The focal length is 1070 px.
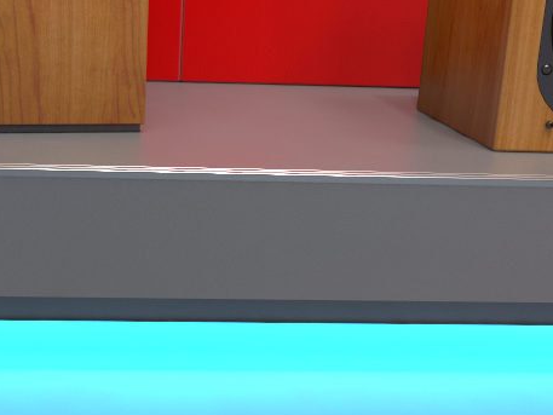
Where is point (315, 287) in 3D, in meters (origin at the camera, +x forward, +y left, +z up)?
(1.28, -0.05, -0.10)

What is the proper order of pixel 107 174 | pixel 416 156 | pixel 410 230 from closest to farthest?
pixel 107 174, pixel 410 230, pixel 416 156

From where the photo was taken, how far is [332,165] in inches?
52.1

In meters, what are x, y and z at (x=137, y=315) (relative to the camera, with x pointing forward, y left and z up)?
(1.47, 0.19, -0.15)

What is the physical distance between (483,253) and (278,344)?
292 mm

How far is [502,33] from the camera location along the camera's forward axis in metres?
1.45

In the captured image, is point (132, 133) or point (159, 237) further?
point (132, 133)

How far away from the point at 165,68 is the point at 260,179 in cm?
79

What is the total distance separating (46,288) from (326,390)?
1.16ft

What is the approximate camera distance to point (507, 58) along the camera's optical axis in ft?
4.73

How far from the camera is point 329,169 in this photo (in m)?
1.29

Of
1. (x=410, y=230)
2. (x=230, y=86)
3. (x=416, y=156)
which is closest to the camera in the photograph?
(x=410, y=230)

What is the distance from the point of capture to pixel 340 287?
4.23ft

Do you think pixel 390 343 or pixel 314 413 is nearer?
pixel 314 413

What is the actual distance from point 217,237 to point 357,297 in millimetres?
187

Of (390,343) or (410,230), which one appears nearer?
(410,230)

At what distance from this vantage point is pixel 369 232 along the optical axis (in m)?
1.28

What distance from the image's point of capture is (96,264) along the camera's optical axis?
4.04ft

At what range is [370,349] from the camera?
1.42 m

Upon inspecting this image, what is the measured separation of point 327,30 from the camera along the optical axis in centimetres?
201

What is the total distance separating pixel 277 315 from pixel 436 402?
1.01 ft

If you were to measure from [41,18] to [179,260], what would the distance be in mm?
384

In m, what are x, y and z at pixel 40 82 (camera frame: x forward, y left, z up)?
(1.40, 0.31, 0.16)
